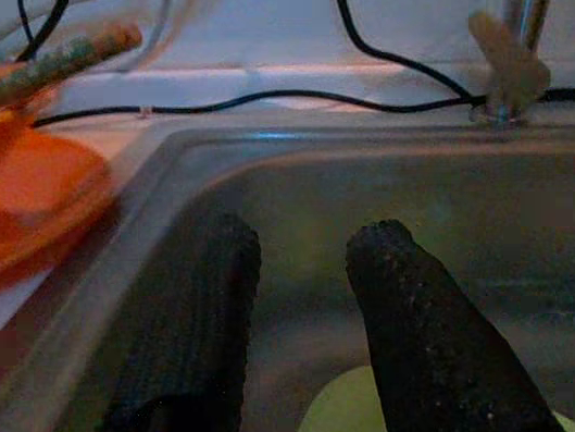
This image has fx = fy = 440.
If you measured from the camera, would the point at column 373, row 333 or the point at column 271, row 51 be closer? The point at column 373, row 333.
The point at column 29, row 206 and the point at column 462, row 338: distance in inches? 8.9in.
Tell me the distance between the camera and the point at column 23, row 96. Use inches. 6.2in.
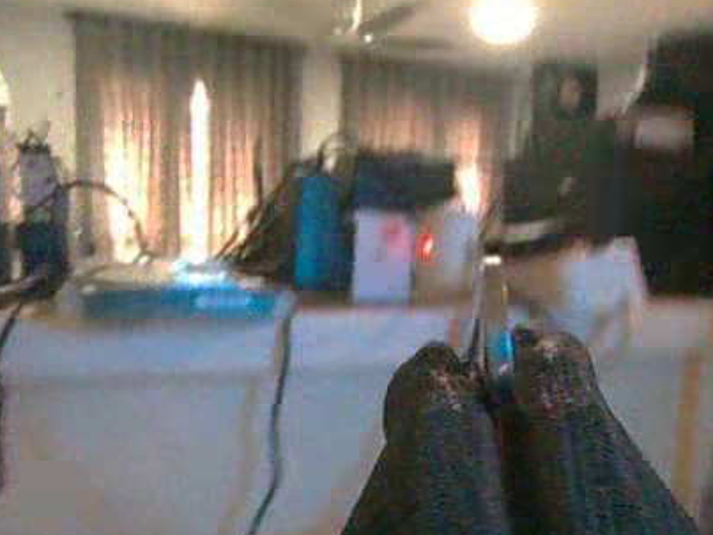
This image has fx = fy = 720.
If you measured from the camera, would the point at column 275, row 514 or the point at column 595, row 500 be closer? The point at column 595, row 500.
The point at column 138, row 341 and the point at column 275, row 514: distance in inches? 5.5in.
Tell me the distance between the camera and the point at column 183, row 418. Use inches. 16.8in.
